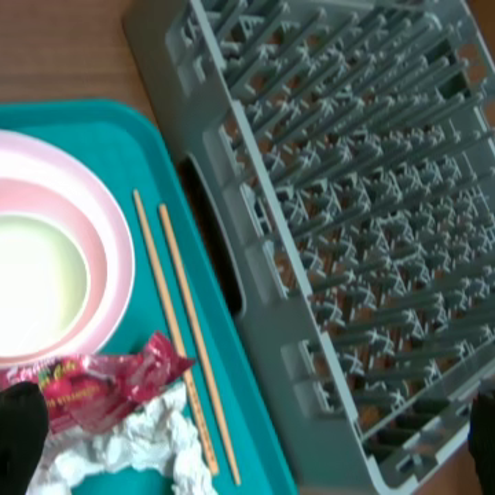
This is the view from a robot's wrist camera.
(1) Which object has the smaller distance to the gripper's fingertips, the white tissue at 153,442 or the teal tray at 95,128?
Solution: The white tissue.
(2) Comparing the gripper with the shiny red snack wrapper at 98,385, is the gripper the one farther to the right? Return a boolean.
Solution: True
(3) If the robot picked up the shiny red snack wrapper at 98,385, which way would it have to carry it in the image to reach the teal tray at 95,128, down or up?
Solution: Up.
